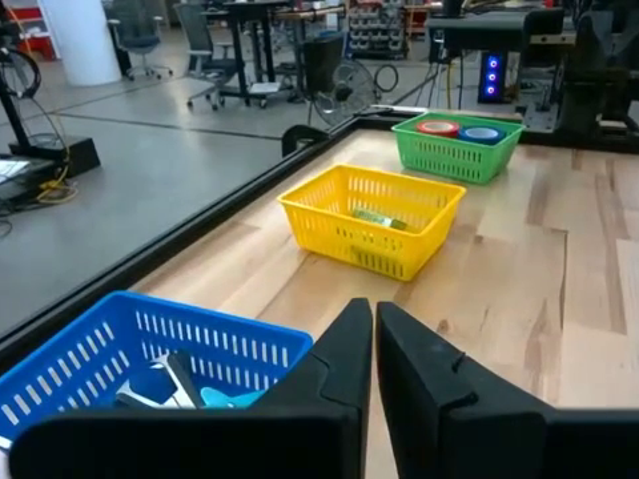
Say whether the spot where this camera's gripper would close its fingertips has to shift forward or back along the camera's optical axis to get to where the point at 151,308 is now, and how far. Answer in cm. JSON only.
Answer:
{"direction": "forward", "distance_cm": 19.7}

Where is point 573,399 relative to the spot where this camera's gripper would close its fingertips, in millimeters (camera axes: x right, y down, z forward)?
(154, 86, 168)

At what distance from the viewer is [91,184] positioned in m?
2.477

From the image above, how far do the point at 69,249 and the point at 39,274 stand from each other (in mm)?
177

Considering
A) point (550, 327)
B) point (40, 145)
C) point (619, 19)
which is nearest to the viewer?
point (550, 327)

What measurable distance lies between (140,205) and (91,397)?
2.076 metres

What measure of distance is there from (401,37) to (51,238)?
296.5 centimetres

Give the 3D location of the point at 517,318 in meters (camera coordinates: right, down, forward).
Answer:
(0.162, 0.065, 0.346)

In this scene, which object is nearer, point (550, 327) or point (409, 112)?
point (550, 327)

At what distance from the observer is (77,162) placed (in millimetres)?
2582

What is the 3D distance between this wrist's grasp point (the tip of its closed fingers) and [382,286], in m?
0.287

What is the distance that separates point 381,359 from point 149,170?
106.95 inches

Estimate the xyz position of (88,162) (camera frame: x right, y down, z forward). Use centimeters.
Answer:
(-140.5, -46.6, 265.6)

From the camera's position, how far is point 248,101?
142.57 inches

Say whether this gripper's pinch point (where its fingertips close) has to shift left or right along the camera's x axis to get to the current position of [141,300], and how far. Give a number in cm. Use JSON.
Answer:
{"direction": "left", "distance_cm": 13.8}

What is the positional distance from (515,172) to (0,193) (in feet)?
8.520

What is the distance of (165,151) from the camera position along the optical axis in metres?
2.859

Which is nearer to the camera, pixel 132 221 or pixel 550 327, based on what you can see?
pixel 550 327

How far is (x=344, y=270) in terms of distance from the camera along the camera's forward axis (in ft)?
1.371

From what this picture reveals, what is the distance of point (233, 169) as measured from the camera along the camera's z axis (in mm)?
2511

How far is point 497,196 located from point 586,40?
0.193m

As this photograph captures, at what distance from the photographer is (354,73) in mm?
3360

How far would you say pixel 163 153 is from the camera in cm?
283.5

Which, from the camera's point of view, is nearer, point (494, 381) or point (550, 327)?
point (494, 381)

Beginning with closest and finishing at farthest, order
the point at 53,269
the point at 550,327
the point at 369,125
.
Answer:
the point at 550,327
the point at 369,125
the point at 53,269

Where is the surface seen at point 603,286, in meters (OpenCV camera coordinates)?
(0.252, 0.042, 0.371)

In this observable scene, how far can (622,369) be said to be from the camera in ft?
0.965
